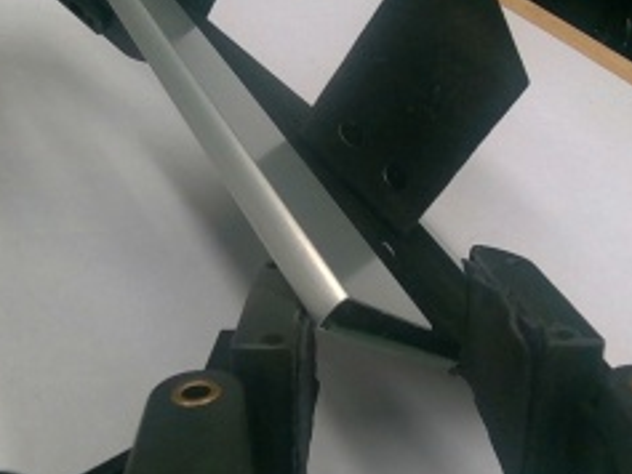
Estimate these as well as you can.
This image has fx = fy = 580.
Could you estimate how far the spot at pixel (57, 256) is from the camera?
21.0 cm
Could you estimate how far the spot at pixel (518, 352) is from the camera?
7.4 cm
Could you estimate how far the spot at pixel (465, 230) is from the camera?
26.0 cm
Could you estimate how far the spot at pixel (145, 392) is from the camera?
17.8 cm
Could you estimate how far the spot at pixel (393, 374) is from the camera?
19.7 cm
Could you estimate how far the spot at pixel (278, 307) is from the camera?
8.2 cm
